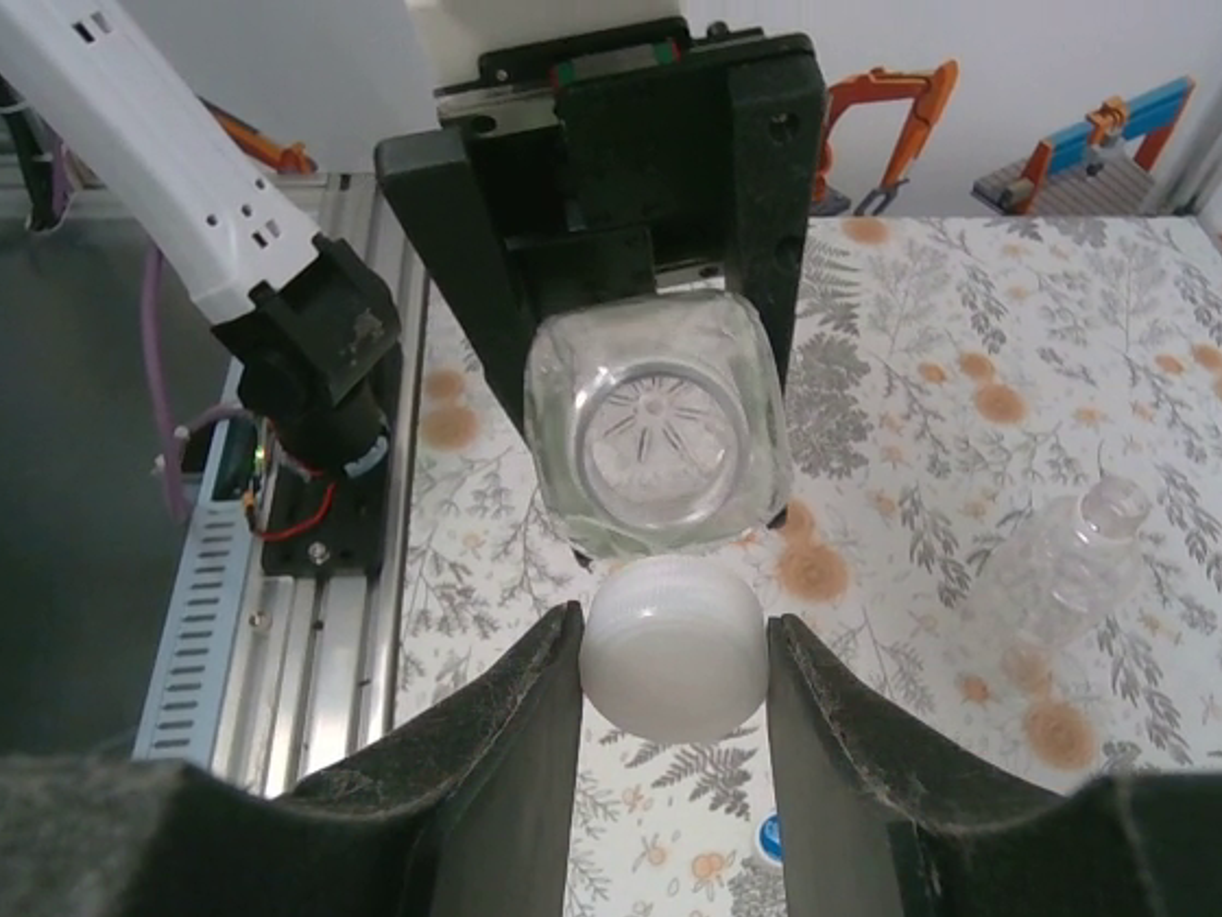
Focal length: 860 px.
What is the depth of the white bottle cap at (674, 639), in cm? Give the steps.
Real size ≈ 3.1 cm
Edges: (674, 555), (674, 743)
Size in the image = 743 - 555 = 188 px
Depth = focal length * real size / size in the image = 860 * 3.1 / 188 = 14.2 cm
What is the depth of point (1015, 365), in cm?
67.6
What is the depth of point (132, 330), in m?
0.626
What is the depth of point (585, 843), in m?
0.444
